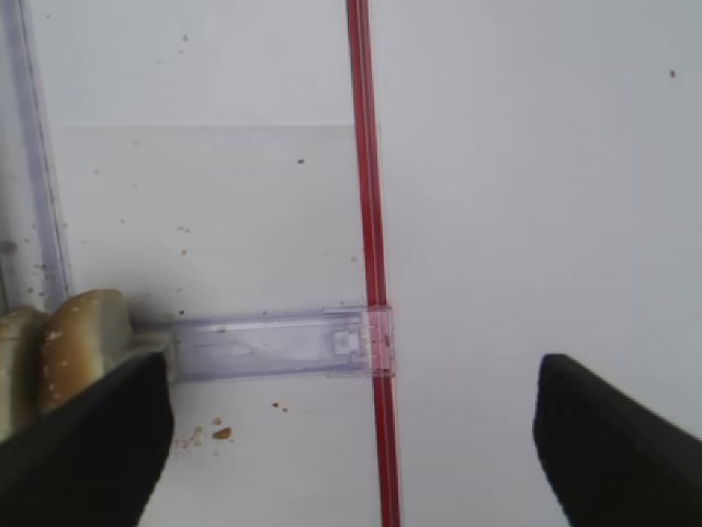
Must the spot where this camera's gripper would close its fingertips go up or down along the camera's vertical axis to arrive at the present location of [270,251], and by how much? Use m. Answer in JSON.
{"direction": "up", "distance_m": 0.030}

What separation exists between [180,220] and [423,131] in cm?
13.2

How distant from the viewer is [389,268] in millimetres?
281

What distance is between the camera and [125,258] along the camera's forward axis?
27.8 cm

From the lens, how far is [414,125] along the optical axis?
0.270 m

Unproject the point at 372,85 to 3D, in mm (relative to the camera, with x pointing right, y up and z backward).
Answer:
(9, 80, -267)

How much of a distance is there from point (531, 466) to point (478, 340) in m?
0.079

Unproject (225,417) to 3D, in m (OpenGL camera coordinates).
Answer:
(-0.070, -0.093, -0.293)

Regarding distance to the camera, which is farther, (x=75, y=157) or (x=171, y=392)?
(x=171, y=392)

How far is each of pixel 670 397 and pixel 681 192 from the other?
0.366ft

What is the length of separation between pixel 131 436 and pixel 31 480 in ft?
0.096

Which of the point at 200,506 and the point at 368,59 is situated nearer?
the point at 368,59

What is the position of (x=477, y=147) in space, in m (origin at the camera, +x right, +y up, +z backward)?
(0.063, 0.050, -0.272)

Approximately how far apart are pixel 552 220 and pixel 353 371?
13.2 cm

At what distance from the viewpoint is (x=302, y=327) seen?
0.937 feet

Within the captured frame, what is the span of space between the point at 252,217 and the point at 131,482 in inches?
7.28

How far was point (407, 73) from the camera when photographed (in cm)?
26.6

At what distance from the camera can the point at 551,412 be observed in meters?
0.110

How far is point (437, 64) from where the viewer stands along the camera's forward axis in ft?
0.871

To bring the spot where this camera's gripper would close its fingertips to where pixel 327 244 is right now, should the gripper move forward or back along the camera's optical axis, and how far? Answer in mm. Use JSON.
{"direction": "forward", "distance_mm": 160}

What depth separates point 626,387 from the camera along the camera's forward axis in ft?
0.963

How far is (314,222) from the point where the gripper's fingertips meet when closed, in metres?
0.165

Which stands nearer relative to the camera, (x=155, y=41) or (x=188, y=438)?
(x=155, y=41)

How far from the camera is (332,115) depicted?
26.9 centimetres

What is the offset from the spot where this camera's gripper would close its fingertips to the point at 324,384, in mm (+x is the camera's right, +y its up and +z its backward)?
(-16, -42, -172)
